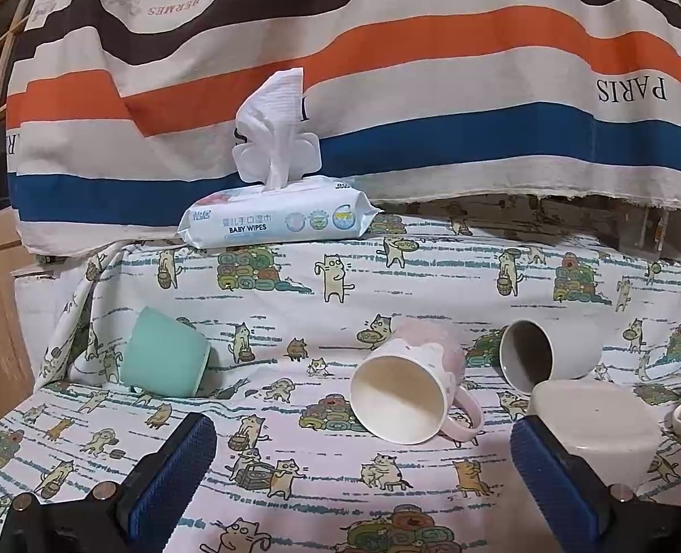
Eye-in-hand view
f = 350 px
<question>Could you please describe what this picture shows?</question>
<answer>A two-fingered gripper faces several cups and a pack of wipes resting on cat-patterned fabric, with a striped cloth behind them.</answer>
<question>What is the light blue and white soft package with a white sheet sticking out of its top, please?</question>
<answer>A pack of baby wipes</answer>
<question>which is nearer, the mint cup at (165, 353) or the beige speckled cup at (584, 447)
Use a full sentence.</question>
<answer>Of the mint cup at (165, 353) and the beige speckled cup at (584, 447), the lower depth value goes to the beige speckled cup.</answer>
<question>please estimate depth for the striped hanging cloth at (363, 79)
No need to be exact. Use a full sentence.</question>
<answer>Relative to the camera, the striped hanging cloth at (363, 79) sits at a depth of 15 inches.</answer>
<question>Give me the depth of the baby wipes pack at (278, 217). No need to be exact. Use a full sentence.</question>
<answer>The baby wipes pack at (278, 217) sits 14 inches from the camera.</answer>
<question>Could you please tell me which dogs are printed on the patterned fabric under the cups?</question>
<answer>The printed animals are cats, not dogs.</answer>
<question>Estimate how far from the lens pixel (489, 455) is. No need to be exact. Tell me briefly.</question>
<answer>Pixel (489, 455) appears at a camera distance of 9 inches.</answer>
